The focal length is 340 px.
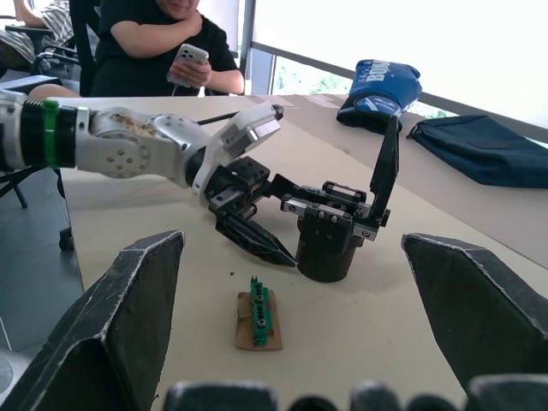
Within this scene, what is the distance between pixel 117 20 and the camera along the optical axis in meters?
1.094

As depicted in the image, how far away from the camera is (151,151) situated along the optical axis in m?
0.304

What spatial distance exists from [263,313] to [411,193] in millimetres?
305

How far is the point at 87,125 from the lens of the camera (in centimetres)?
28.4

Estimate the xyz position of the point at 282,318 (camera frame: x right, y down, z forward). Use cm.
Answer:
(0.5, 8.1, 23.5)

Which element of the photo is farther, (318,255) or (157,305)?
(318,255)

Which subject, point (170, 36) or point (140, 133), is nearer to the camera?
point (140, 133)

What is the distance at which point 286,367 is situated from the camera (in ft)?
0.662

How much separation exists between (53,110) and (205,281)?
19.1cm

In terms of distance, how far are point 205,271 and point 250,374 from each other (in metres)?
0.094

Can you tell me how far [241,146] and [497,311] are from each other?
23.3cm

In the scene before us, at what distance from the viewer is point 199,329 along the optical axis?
218 mm

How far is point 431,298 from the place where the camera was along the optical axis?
8.9 centimetres

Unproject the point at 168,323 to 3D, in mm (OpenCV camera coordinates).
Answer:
(-28, 32, 88)

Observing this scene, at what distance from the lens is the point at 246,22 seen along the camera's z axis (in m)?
1.597

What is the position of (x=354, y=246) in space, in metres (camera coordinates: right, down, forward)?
(0.061, 0.033, 0.258)

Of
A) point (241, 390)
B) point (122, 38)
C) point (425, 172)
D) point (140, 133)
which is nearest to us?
point (241, 390)

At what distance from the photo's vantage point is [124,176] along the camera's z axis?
310 mm

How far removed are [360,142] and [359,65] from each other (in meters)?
0.314

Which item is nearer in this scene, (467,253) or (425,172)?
(467,253)

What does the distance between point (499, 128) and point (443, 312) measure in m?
0.704

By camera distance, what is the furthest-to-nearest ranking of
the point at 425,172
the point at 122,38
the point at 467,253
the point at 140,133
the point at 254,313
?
the point at 122,38 > the point at 425,172 > the point at 140,133 > the point at 254,313 > the point at 467,253

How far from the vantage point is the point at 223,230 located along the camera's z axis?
0.284 m
